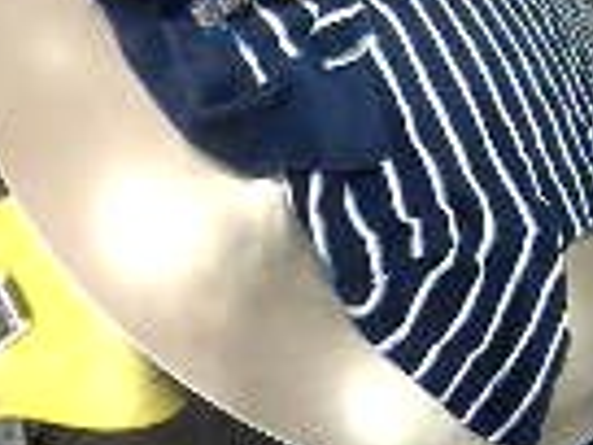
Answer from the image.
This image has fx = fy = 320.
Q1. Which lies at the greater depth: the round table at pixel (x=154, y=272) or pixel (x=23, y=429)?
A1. Pixel (x=23, y=429).

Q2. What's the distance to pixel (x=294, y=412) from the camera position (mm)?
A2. Roughly 200 mm.

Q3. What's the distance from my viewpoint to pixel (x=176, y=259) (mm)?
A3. Roughly 201 mm.

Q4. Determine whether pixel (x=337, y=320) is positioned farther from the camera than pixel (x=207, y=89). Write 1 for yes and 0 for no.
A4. 1

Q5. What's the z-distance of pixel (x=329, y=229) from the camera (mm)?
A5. Roughly 191 mm.

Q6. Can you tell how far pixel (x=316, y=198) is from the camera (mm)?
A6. Roughly 191 mm.

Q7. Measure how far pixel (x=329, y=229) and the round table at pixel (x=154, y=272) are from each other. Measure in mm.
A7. Roughly 111 mm.

